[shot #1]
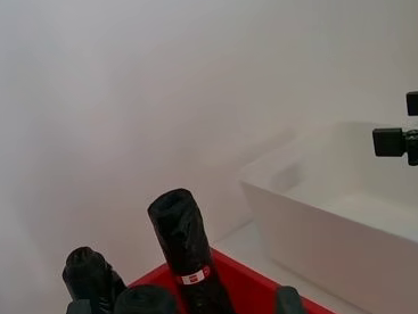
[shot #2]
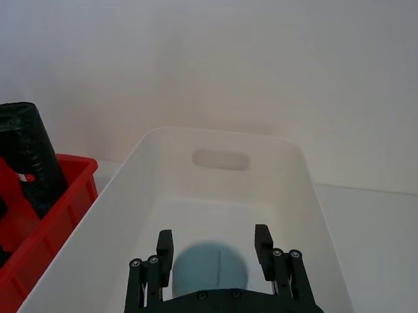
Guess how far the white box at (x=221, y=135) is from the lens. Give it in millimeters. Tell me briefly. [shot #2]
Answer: Maybe 342 millimeters.
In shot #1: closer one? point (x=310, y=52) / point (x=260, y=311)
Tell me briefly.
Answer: Going with point (x=260, y=311).
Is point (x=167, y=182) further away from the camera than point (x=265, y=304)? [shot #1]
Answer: Yes
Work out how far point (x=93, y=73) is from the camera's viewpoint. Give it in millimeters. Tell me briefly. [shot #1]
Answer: 498 millimeters, roughly.
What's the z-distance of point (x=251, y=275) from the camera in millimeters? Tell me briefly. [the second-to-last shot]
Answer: About 432 millimeters from the camera.
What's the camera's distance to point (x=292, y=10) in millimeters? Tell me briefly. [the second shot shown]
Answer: It's roughly 305 millimeters from the lens.
